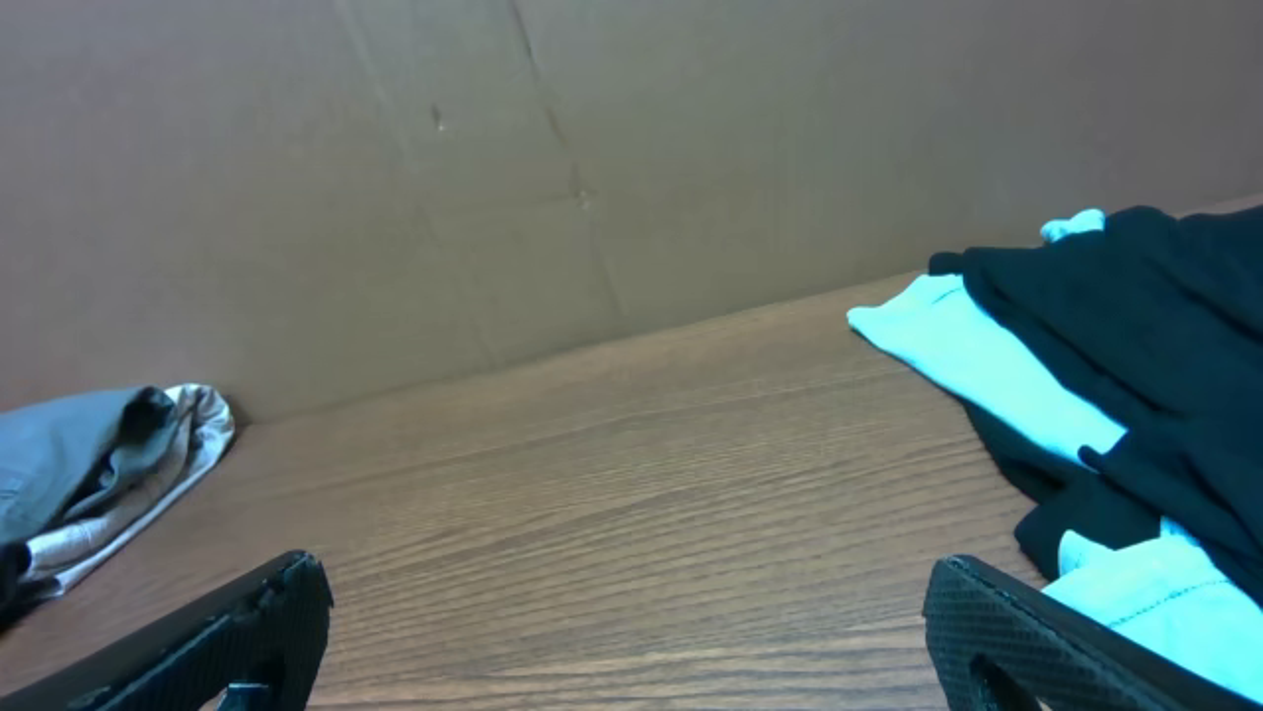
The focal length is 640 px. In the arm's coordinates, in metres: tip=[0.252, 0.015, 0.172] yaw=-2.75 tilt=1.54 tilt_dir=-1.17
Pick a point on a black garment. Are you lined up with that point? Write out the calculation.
Black garment: at (1129, 303)
Where the gripper would land if lowered vertically: below the picture
Gap right in the picture ≈ 0.284 m
Gap up in the picture ≈ 0.307 m
Picture right, in the arm's axes = (cos(yaw), sin(yaw)) = (cos(-2.75), sin(-2.75)) = (-0.924, -0.382)
Picture up, in the arm's axes = (-sin(yaw), cos(yaw)) = (0.382, -0.924)
Move = gap right × picture right + gap up × picture up = 0.284 × (-0.924, -0.382) + 0.307 × (0.382, -0.924) = (-0.145, -0.392) m
New position = tip + move = (0.252, 0.015) + (-0.145, -0.392) = (0.107, -0.377) m
Length of the move = √((-0.145)² + (-0.392)²) = 0.418 m
Lined up (within 0.02 m)? 0.418 ≥ 0.02, so no
